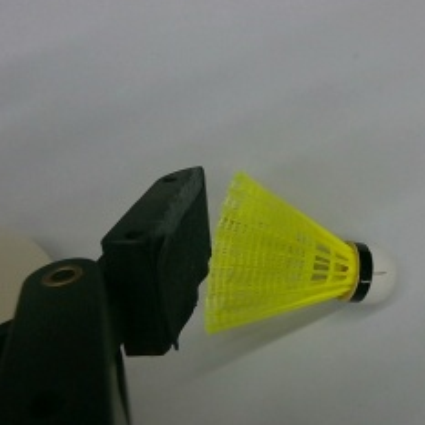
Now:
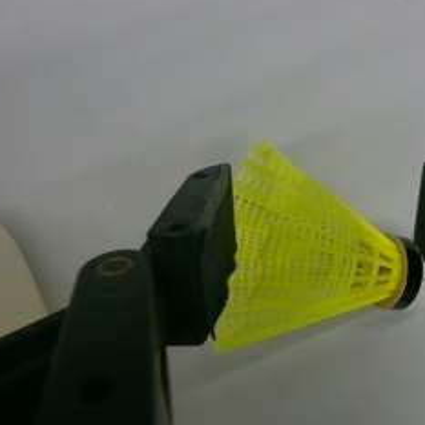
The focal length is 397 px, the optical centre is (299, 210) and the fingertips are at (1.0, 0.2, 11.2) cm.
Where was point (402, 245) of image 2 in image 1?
[355, 247]
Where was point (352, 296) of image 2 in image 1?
[317, 288]
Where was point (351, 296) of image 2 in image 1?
[316, 288]
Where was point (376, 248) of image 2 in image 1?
[334, 249]
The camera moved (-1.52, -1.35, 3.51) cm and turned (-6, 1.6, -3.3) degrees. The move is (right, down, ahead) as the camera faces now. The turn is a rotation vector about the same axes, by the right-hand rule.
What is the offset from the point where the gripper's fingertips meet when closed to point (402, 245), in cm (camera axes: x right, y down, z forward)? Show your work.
In image 1: (355, 247)
Lens distortion: small
With the camera's turn undone = (355, 247) rotated by (6, -1.6, 3.3) degrees = (342, 208)
Shift in x = 342 - 402 = -60 px
Pixels from centre = 342 - 299 = 43 px
Depth = (focal length × move right - pixels from centre × move ahead) / shift = (397 × (-1.52) - 43 × 3.51) / (-60) = (-603.44 - 150.93) / (-60) = -754.37 / (-60) = 12.6 cm
Right of the camera = (x - centre x) × depth / focal length = (402 - 299) × 12.6 / 397 = 3.3 cm
Down from the camera = (y - centre y) × depth / focal length = (245 - 210) × 12.6 / 397 = 1.1 cm
Offset = (right, down, depth) - fingertips = (3.3, 1.1, 12.6) - (1.0, 0.2, 11.2) = (2.3, 0.9, 1.4) cm
Between the fingers? maybe
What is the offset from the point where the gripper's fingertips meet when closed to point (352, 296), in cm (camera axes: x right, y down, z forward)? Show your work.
In image 1: (317, 288)
Lens distortion: small
With the camera's turn undone = (317, 288) rotated by (6, -1.6, 3.3) degrees = (302, 246)
Shift in x = 302 - 352 = -50 px
Pixels from centre = 302 - 299 = 3 px
Depth = (focal length × move right - pixels from centre × move ahead) / shift = (397 × (-1.52) - 3 × 3.51) / (-50) = (-603.44 - 10.53) / (-50) = -613.97 / (-50) = 12.3 cm
Right of the camera = (x - centre x) × depth / focal length = (352 - 299) × 12.3 / 397 = 1.6 cm
Down from the camera = (y - centre y) × depth / focal length = (296 - 210) × 12.3 / 397 = 2.7 cm
Offset = (right, down, depth) - fingertips = (1.6, 2.7, 12.3) - (1.0, 0.2, 11.2) = (0.6, 2.5, 1.1) cm
Between the fingers? no
